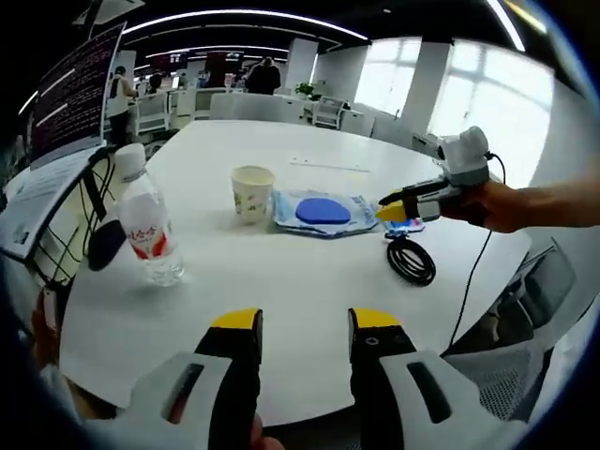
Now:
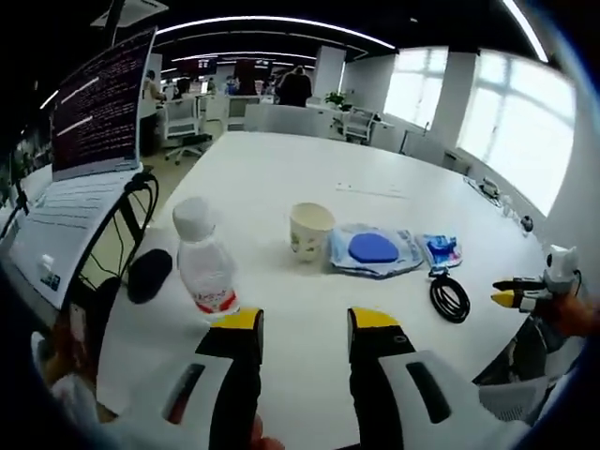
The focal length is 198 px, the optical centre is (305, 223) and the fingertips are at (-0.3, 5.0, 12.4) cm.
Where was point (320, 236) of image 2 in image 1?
[259, 193]
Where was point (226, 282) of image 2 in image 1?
[155, 220]
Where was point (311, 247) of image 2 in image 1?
[253, 205]
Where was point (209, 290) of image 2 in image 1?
[138, 225]
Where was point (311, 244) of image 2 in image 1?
[252, 201]
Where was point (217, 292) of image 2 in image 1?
[145, 228]
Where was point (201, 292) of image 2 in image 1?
[132, 230]
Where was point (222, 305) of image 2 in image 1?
[154, 248]
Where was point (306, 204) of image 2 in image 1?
[249, 167]
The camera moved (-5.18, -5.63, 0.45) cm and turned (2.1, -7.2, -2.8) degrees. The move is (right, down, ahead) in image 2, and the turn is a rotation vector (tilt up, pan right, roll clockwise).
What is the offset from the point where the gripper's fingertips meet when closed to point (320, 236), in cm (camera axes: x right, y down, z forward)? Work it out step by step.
Match in image 1: (259, 193)
Lens distortion: small
Without the rotation = (259, 193) rotated by (-2.1, 7.2, 2.8) degrees = (286, 199)
Parallax in y = 199 − 236 = -37 px
Pixels from centre = 199 − 223 = -24 px
Depth = (focal length × move down − pixels from centre × move ahead) ÷ parallax = (198 × (-5.63) − (-24) × 0.45) ÷ (-37) = (-1114.74 − (-10.8)) ÷ (-37) = -1103.94 ÷ (-37) = 29.8 cm
Right of the camera = (x − centre x) × depth ÷ focal length = (320 − 305) × 29.8 ÷ 198 = 2.3 cm
Down from the camera = (y − centre y) × depth ÷ focal length = (236 − 223) × 29.8 ÷ 198 = 2.0 cm
From the fingertips = (right, down, depth) − fingertips = (2.3, 2.0, 29.8) − (-0.3, 5.0, 12.4) = (2.6, -3.0, 17.4) cm
Between the fingers? no
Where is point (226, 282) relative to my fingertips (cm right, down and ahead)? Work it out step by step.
Match in image 1: (155, 220)
Lens distortion: too large to triangulate
Depth ≈ 15.6 cm
Right of the camera ≈ -6.8 cm
Down from the camera ≈ 5.1 cm
From the fingertips = (right, down, depth) − fingertips = (-6.8, 5.1, 15.6) − (-0.3, 5.0, 12.4) = (-6.5, 0.1, 3.2) cm
Between the fingers? no
